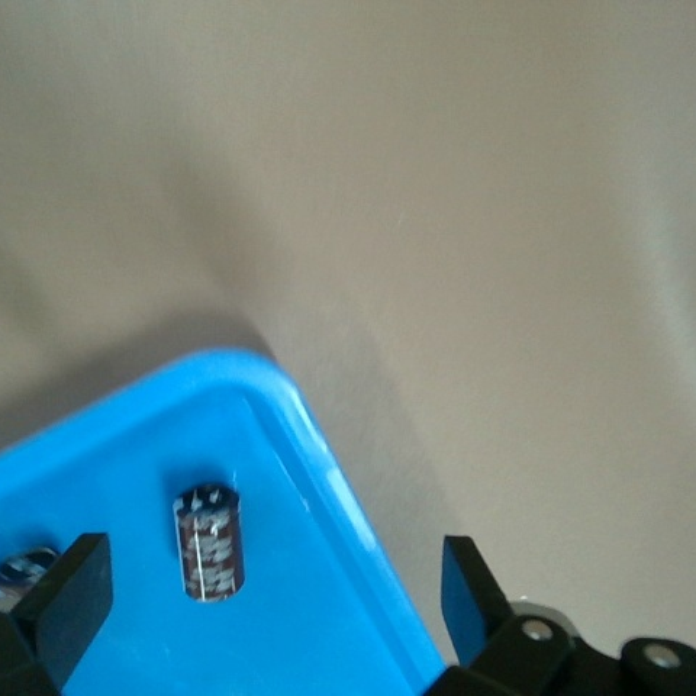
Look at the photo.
Prompt: The dark cylindrical capacitor at (206, 508): nearer than 1.5 in to the end effector's fingertips? Reply YES or NO.
Response: NO

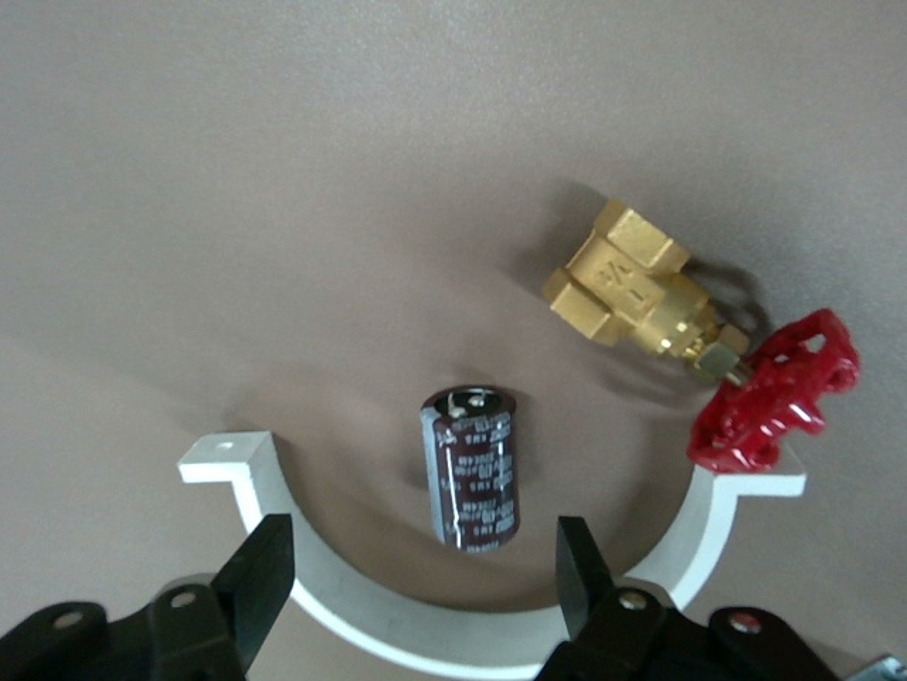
Prompt: The white curved strip at (458, 644): nearer than 1 in to the end effector's fingertips? Reply YES or NO.
Response: NO

